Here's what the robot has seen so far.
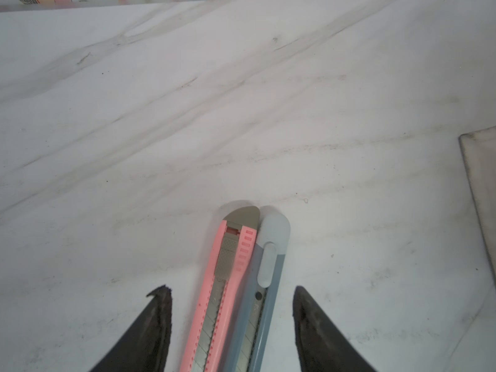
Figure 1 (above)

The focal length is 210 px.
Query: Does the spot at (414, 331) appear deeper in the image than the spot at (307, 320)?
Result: Yep
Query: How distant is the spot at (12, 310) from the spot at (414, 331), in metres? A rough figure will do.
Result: 0.33 m
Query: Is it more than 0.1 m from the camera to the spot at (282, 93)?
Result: Yep
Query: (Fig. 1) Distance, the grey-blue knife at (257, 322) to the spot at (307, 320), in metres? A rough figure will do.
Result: 0.10 m
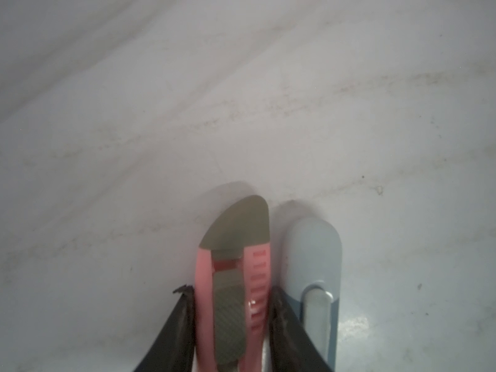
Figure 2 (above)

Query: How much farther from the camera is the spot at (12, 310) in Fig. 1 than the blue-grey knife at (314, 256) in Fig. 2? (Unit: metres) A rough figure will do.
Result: 0.05 m
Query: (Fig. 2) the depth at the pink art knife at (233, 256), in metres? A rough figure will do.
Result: 0.09 m
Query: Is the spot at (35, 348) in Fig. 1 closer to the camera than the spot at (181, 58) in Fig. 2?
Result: Nope
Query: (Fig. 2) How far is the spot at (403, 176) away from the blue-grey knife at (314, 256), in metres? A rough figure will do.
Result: 0.07 m
